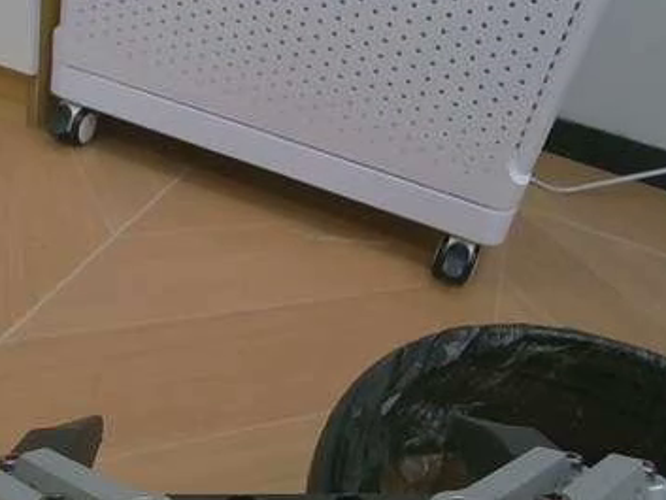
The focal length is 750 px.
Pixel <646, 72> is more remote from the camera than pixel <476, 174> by 39.0 centimeters.
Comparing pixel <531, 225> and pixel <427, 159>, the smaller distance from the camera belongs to pixel <427, 159>.
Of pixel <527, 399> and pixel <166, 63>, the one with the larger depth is pixel <166, 63>.
